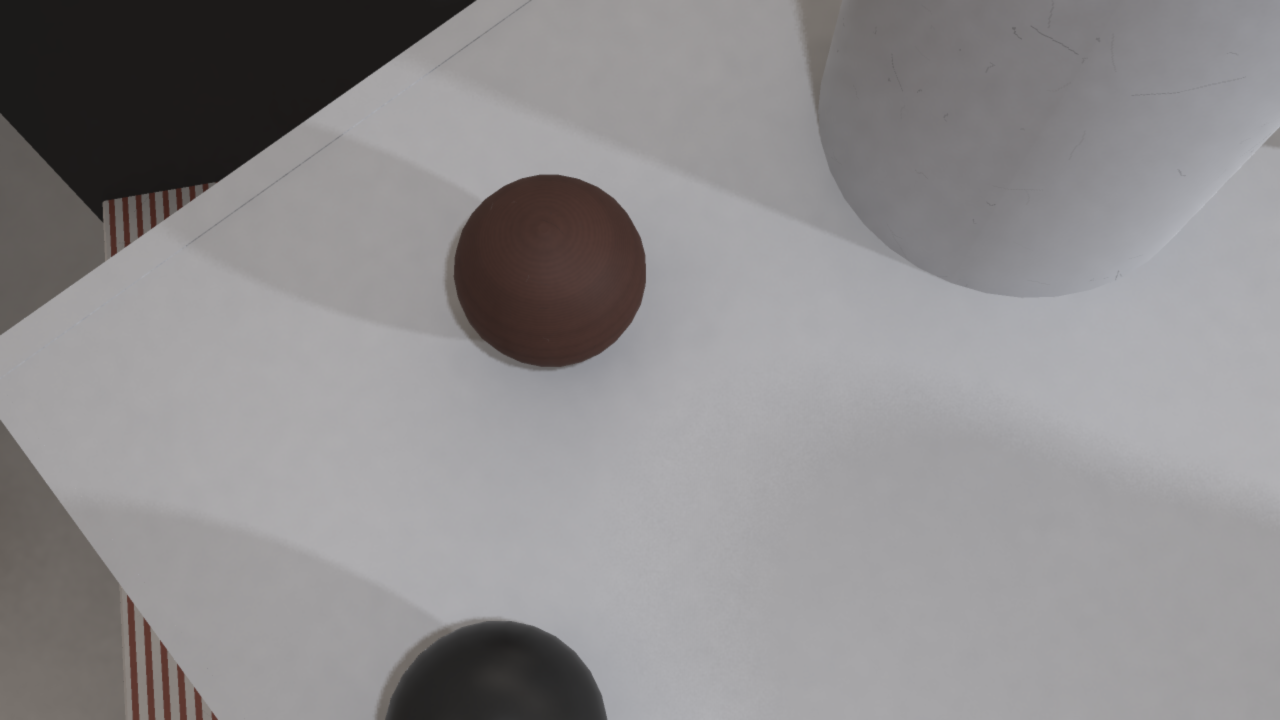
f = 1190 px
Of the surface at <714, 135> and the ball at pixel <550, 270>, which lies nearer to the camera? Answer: The ball at pixel <550, 270>.
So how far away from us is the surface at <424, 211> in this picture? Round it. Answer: 27 cm.
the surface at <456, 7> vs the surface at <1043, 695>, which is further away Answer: The surface at <456, 7>.
